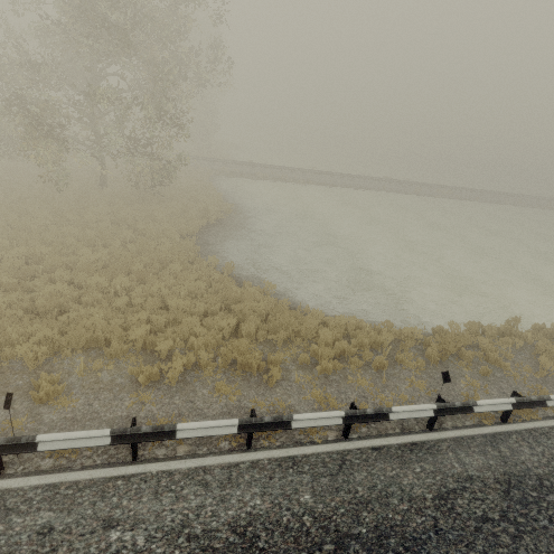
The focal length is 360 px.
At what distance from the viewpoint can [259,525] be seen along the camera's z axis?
18.4ft

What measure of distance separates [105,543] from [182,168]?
30.9m

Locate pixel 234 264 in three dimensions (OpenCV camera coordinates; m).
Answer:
(-1.81, -0.57, 15.38)

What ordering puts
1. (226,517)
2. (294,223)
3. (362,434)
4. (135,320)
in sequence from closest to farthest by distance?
(226,517) → (362,434) → (135,320) → (294,223)

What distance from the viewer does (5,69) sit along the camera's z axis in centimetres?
1728

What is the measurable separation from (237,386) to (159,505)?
10.0ft

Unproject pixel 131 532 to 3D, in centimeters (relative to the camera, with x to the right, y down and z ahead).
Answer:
(-205, 358, 532)

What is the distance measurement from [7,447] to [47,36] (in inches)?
922

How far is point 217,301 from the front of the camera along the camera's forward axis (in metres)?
11.7

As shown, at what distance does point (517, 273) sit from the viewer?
2039cm

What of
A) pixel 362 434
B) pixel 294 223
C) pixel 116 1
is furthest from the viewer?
pixel 294 223

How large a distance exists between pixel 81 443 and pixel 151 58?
19.6m

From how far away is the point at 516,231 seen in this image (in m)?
31.7

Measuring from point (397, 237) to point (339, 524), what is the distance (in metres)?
20.3

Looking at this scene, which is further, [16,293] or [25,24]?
[25,24]

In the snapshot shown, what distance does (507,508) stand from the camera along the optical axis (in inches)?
250

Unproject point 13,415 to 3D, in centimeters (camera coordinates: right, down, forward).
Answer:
(-496, 260, 703)

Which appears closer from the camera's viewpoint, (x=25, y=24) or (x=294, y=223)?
(x=294, y=223)

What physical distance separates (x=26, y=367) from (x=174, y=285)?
5140mm

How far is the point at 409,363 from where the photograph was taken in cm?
996

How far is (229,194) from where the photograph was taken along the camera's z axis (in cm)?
2714

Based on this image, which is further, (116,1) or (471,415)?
(116,1)
